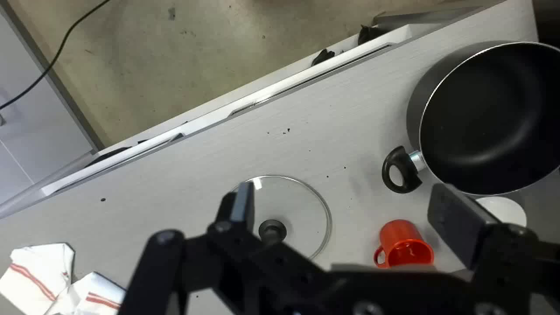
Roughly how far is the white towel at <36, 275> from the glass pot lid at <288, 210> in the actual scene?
The segment joining the white towel at <36, 275> and the glass pot lid at <288, 210> has a length of 688 mm.

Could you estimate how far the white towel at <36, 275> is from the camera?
The distance between the lens and the white towel at <36, 275> is 833 mm.

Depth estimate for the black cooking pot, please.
The distance from the camera to the black cooking pot is 596 mm.

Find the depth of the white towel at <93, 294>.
From the viewpoint of this photo, the white towel at <93, 294> is 819 mm away.

